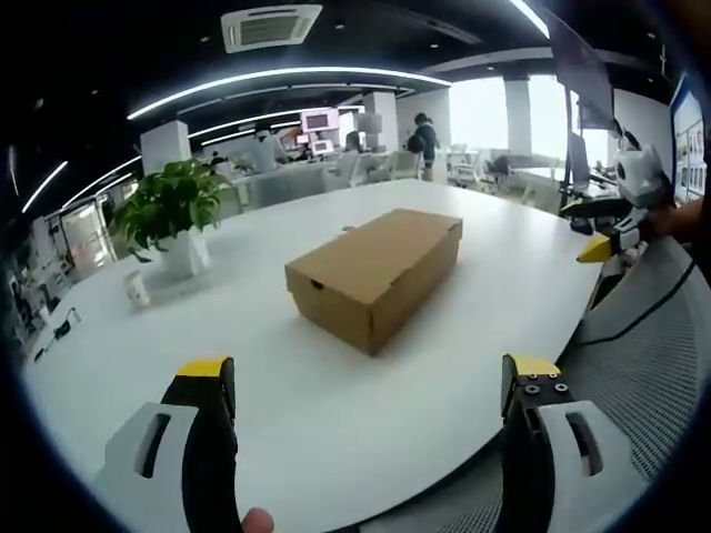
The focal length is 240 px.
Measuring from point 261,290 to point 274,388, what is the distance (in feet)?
0.778

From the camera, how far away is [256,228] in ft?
2.635

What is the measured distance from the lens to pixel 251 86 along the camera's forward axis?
12.075ft

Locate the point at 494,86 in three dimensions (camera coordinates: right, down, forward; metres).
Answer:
(2.832, -3.757, 3.509)

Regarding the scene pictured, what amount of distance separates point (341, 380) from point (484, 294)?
269 millimetres

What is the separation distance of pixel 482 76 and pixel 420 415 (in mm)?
5997

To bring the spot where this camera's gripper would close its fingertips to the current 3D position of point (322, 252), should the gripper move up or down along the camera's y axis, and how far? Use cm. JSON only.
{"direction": "up", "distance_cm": 5.9}

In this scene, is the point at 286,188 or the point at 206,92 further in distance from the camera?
the point at 206,92

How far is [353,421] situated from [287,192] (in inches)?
47.62

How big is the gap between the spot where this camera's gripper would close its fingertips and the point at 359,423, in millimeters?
141

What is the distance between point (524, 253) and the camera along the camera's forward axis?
46.4 cm

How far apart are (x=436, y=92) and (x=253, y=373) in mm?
6645

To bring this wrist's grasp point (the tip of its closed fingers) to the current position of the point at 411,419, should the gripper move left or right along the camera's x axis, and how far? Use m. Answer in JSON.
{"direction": "right", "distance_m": 0.050}

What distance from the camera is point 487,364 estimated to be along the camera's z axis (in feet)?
0.792

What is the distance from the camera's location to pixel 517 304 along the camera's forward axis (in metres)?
0.324

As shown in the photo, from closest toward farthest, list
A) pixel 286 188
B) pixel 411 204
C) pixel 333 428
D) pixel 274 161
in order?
pixel 333 428 → pixel 411 204 → pixel 286 188 → pixel 274 161

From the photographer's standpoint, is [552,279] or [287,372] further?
[552,279]

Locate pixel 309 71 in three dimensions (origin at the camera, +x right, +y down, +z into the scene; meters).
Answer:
(-1.072, -3.597, 3.390)

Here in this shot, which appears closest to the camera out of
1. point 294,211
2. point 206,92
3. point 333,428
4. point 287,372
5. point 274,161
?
point 333,428

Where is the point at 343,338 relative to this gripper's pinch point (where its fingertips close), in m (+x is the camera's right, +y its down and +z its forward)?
(-0.026, 0.057, 0.180)

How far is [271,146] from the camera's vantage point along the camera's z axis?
2527 mm

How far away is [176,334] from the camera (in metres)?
0.317

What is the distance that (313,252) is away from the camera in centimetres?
35.3

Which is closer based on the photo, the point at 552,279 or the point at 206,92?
the point at 552,279

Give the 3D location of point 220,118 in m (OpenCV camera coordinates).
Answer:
(-3.940, -3.819, 4.677)

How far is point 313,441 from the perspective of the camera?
181 millimetres

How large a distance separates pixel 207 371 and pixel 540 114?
5360 millimetres
